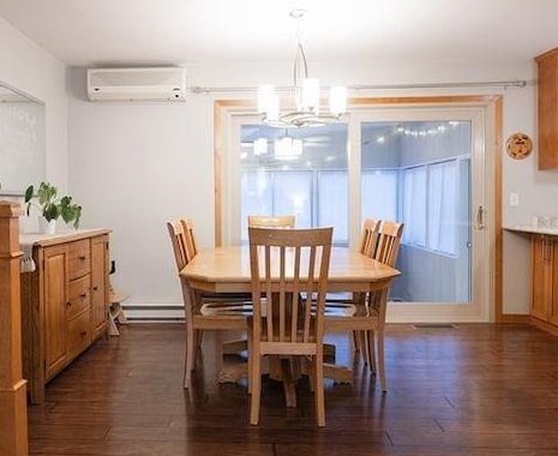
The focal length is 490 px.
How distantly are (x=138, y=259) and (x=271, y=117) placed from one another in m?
2.09

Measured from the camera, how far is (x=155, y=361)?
3351 millimetres

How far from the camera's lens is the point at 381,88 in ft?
14.4

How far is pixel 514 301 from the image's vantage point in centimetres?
451

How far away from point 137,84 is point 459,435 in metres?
3.55

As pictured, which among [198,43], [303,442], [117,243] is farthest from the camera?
[117,243]

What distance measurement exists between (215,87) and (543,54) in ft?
9.23

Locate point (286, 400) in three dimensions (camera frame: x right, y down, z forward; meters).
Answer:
(0.04, 0.92, 2.67)

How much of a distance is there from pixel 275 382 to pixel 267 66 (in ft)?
9.02

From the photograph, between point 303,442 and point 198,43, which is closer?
point 303,442

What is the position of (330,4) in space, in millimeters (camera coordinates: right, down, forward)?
(320, -1398, 3057)

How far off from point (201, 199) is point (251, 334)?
218 centimetres

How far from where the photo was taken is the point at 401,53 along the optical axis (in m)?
4.14

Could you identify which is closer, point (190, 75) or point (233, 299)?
point (233, 299)

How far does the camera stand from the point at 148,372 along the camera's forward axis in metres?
3.14

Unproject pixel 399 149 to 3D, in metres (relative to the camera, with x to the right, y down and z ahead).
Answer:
(1.10, -0.72, 4.56)

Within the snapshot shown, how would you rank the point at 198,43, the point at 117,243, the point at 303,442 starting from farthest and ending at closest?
the point at 117,243, the point at 198,43, the point at 303,442

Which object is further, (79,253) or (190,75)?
(190,75)

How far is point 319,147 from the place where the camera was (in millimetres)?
4582

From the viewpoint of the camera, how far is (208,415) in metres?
2.50

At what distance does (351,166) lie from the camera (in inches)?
178

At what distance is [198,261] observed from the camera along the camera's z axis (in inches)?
121

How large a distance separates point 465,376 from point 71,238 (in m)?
2.60
